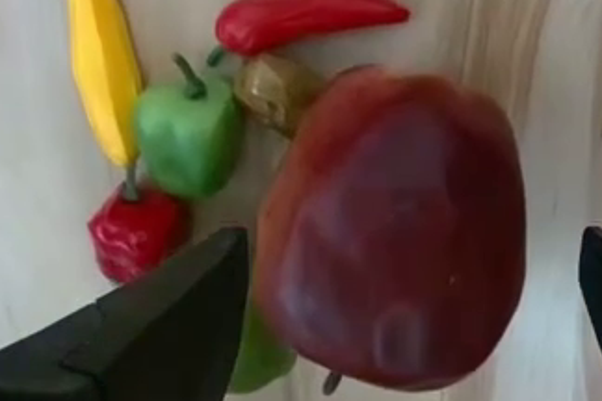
By how much should the gripper move forward to bring its tips level with the dark-red fruit at (394,225)?

About 1.7 centimetres, forward only.

Is the dark-red fruit at (394,225) left or right of the gripper, and by how much?

0.3 centimetres to the left or so.

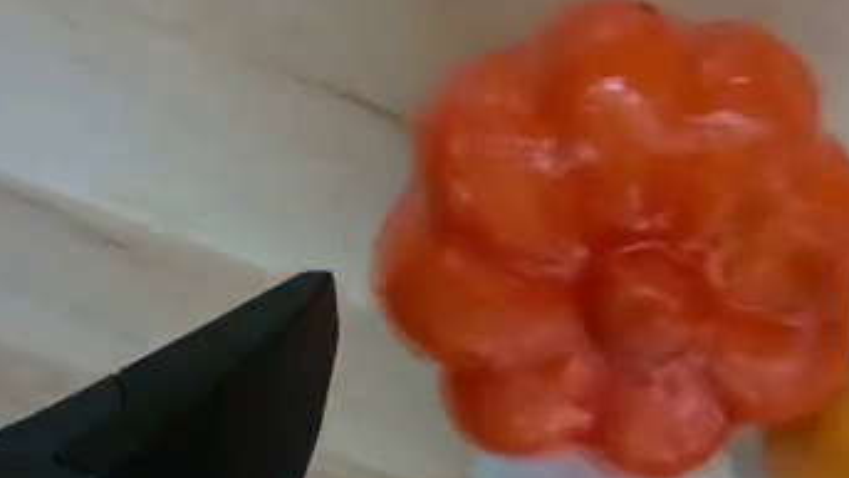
By how much should the gripper move forward to bring its tips level with the orange-red ribbed pumpkin at (624,236)?

About 0.9 centimetres, forward only.

